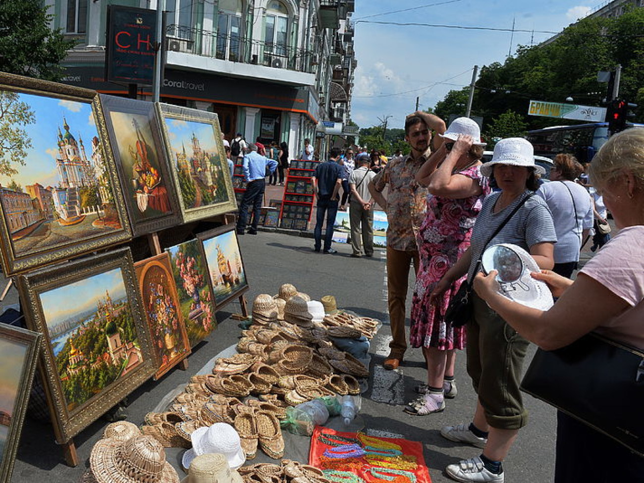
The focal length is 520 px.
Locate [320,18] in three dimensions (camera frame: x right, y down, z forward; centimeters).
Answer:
(-9, -1544, 3631)

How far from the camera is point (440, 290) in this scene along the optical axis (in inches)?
143

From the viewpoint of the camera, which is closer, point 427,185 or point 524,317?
point 524,317

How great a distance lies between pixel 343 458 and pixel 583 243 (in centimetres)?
508

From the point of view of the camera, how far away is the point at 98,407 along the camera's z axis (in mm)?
3031

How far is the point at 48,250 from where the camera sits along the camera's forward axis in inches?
110

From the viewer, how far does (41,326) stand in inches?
105

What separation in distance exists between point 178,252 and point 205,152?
1.27 meters

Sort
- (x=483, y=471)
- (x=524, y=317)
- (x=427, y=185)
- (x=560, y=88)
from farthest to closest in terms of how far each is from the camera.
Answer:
(x=560, y=88) → (x=427, y=185) → (x=483, y=471) → (x=524, y=317)

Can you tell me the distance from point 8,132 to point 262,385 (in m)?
2.30

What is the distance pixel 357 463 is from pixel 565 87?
201 ft

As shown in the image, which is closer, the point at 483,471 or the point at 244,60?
the point at 483,471

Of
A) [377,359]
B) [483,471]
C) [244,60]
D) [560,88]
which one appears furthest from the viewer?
[560,88]

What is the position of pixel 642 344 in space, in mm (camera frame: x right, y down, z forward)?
(959, 309, 1570)

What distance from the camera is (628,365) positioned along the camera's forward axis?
1547mm

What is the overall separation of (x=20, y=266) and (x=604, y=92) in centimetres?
5565

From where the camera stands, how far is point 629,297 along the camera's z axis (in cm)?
151

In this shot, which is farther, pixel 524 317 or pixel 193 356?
pixel 193 356

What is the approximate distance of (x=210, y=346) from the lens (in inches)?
194

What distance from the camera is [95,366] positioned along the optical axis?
10.0 feet

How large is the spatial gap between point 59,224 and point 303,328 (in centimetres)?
265

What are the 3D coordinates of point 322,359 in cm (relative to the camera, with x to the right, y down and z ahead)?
(1, 98, 434)

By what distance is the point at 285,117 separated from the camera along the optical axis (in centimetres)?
2795
